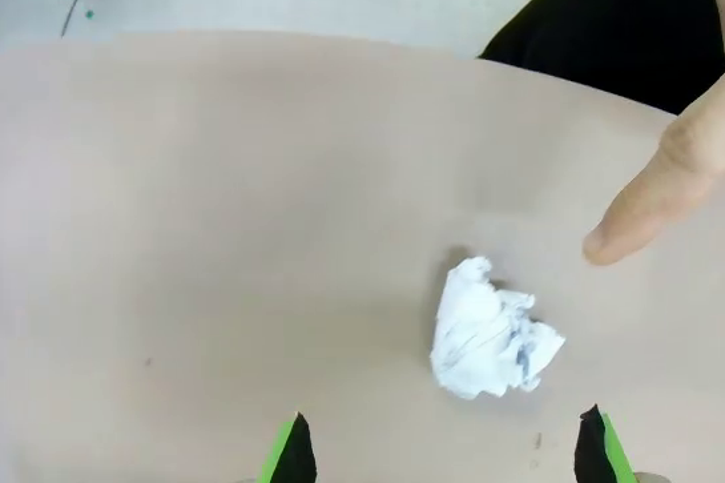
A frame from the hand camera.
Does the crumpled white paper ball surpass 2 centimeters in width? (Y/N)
Y
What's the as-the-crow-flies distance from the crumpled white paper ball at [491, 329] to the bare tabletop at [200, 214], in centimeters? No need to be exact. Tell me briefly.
Around 13 centimeters.
